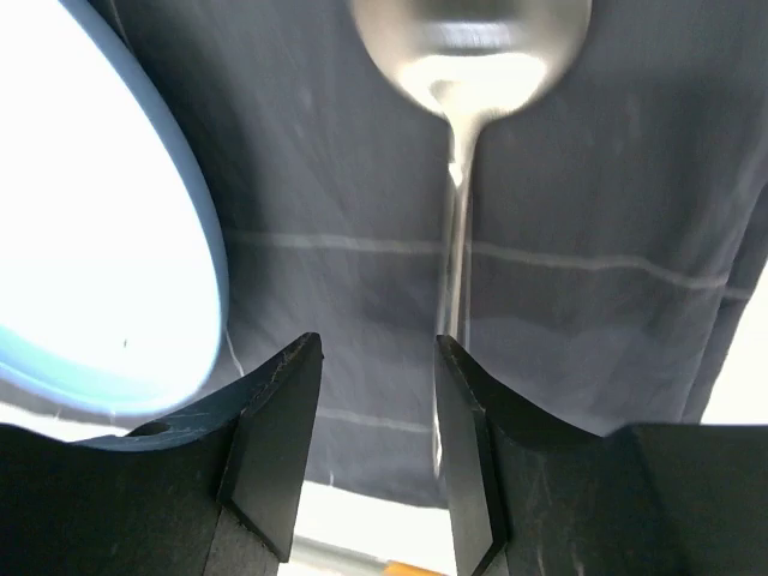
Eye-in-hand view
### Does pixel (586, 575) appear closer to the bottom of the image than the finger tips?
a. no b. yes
b

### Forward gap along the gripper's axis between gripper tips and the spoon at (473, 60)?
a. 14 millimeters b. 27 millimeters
b

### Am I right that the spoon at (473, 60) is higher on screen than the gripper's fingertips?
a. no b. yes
b

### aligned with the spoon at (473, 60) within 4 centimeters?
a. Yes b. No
b

